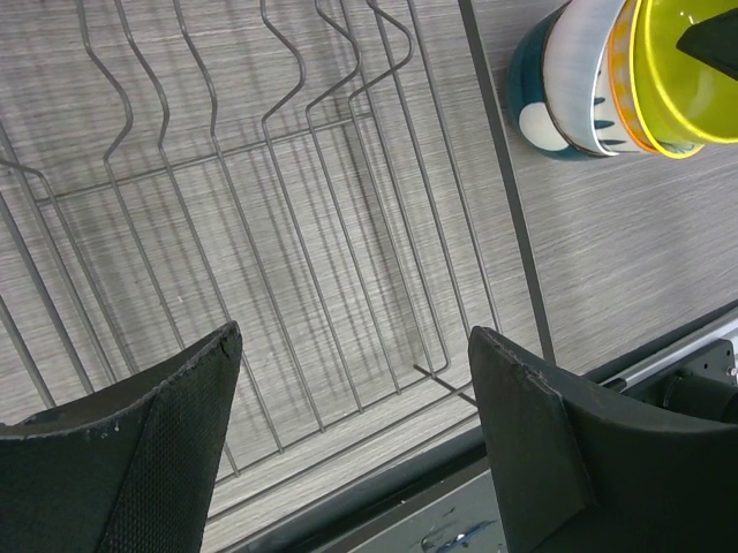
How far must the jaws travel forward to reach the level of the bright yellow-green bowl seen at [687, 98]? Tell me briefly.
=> 0.154 meters forward.
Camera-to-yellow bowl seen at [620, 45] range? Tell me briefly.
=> About 0.248 meters from the camera.
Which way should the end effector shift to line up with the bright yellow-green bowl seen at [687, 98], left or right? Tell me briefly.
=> I'm going with right.
